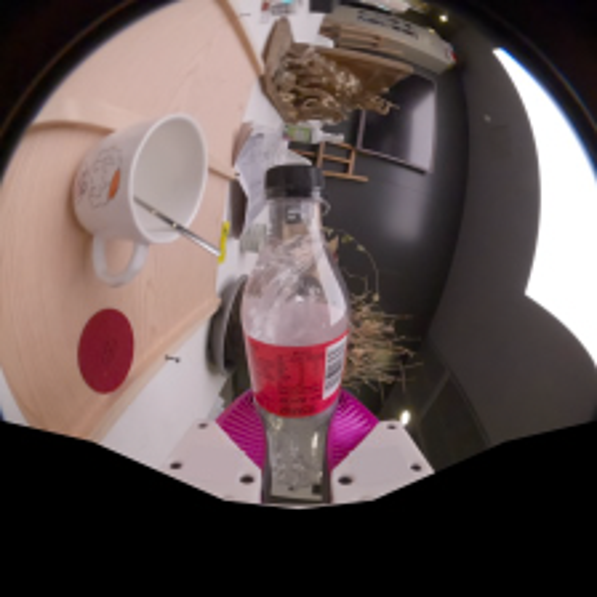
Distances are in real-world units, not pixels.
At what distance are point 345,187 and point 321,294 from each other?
8.159 ft

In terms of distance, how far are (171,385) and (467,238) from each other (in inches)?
116.64

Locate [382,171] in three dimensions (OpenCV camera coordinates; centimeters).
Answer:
(89.2, -135.6, 214.4)

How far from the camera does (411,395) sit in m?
2.738

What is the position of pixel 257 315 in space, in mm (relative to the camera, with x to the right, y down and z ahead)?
(-17, 7, 91)

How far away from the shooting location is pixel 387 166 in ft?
6.928

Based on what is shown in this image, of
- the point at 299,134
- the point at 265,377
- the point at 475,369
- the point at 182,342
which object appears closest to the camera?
the point at 265,377

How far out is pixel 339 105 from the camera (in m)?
0.514

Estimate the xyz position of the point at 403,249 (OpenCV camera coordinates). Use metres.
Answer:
(1.202, -0.557, 2.475)

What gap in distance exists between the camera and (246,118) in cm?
38.3

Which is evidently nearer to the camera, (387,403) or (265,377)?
(265,377)

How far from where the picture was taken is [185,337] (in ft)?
1.082

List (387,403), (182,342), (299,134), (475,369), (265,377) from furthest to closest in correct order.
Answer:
(387,403) > (475,369) > (299,134) > (182,342) > (265,377)

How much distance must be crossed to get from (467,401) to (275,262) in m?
2.478

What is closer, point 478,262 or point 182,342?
point 182,342

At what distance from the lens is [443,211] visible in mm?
2254

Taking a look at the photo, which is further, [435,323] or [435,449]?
[435,323]

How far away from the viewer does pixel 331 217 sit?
7.801 ft

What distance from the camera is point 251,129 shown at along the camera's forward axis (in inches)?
14.08

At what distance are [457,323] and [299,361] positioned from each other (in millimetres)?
2753

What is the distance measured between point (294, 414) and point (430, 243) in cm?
288.3

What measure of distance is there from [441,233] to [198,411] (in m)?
2.910

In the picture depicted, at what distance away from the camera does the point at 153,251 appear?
0.770ft
